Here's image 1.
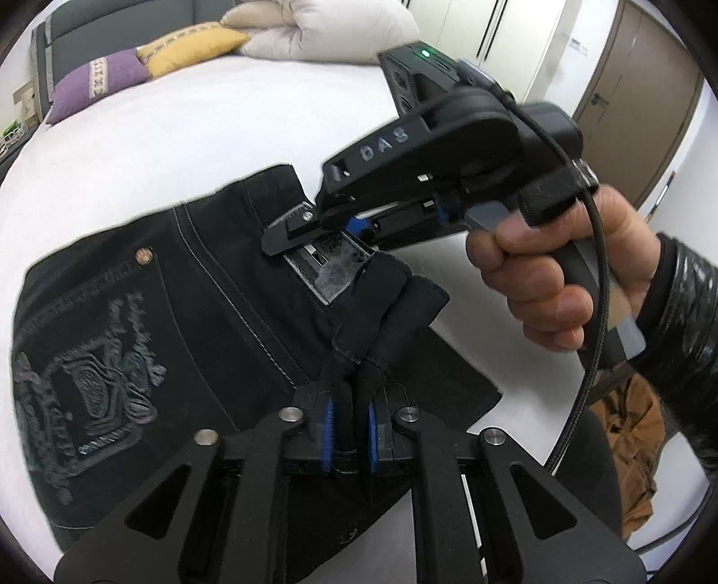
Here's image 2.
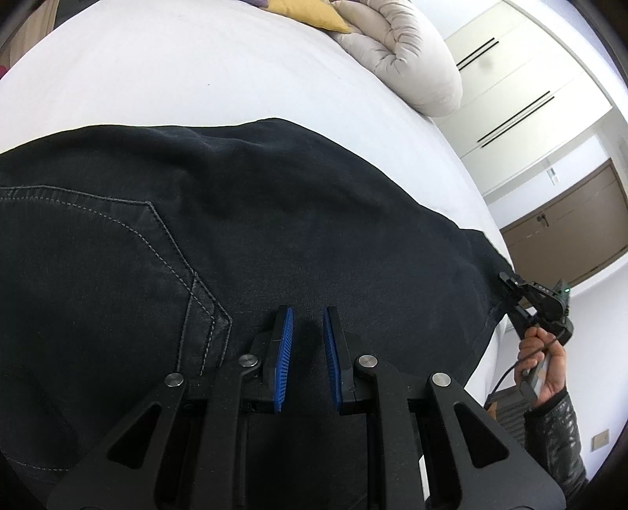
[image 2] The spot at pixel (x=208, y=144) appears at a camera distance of 12.9 cm.
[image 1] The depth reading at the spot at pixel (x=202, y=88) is 54.3 cm.
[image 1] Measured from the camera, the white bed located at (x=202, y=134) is 36.5 cm away.
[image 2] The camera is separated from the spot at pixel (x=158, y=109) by 14.0 cm.
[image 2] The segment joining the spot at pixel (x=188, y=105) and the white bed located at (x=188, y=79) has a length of 5.3 cm.
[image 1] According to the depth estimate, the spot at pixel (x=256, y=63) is 76.2 cm from the camera.
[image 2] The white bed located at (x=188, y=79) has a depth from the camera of 17.3 cm.
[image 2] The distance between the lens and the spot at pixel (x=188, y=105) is 15.9 cm.
